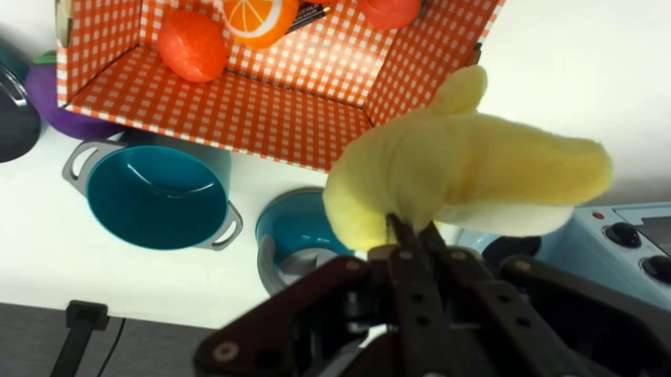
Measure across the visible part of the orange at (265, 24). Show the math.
True span ≈ 4.9 cm
Edges: (226, 24), (291, 24)
Apparent span = 291 - 226 = 65 px
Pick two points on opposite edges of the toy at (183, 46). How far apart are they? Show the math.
True span ≈ 4.9 cm
Edges: (158, 46), (225, 46)
Apparent span = 225 - 158 = 67 px
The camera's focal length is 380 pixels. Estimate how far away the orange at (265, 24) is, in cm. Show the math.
Depth = focal length · true span / apparent span = 380 · 4.9 / 65 = 28.6 cm
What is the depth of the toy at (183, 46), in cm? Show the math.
Depth = focal length · true span / apparent span = 380 · 4.9 / 67 = 27.8 cm
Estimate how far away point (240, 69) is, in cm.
35.5
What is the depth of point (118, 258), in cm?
46.6
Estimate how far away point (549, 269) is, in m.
0.118
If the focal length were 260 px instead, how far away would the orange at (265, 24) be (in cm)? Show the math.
Depth = focal length · true span / apparent span = 260 · 4.9 / 65 = 19.6 cm
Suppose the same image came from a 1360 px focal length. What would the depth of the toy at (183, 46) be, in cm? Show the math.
Depth = focal length · true span / apparent span = 1360 · 4.9 / 67 = 99.5 cm
